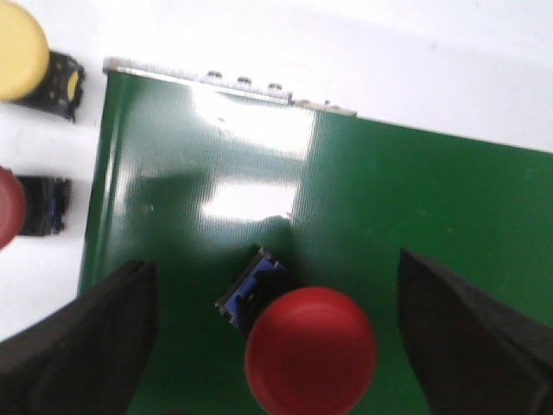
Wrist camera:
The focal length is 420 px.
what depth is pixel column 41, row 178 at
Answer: 8.1 in.
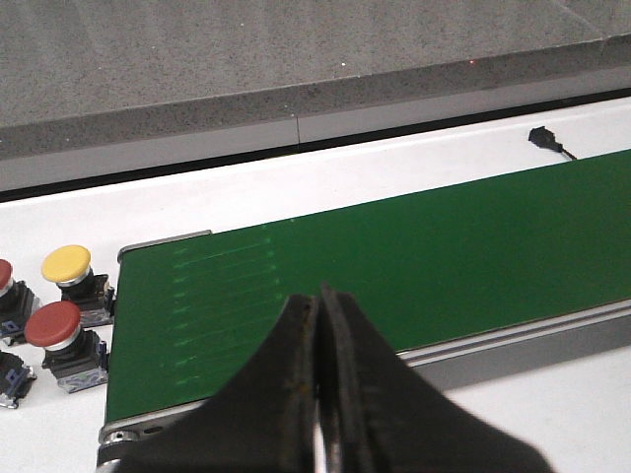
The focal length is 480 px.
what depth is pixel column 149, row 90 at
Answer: 21.6 in.
